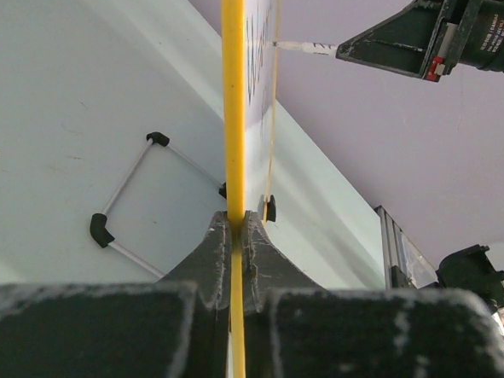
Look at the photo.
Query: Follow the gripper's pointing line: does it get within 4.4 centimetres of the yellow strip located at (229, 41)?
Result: no
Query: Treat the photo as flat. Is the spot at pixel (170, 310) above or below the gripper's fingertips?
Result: The spot at pixel (170, 310) appears below the gripper's fingertips in the photo.
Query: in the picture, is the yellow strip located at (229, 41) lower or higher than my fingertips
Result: The yellow strip located at (229, 41) is higher in the picture.
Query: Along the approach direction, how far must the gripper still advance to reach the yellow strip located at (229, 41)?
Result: The yellow strip located at (229, 41) is 0.7 inches ahead.
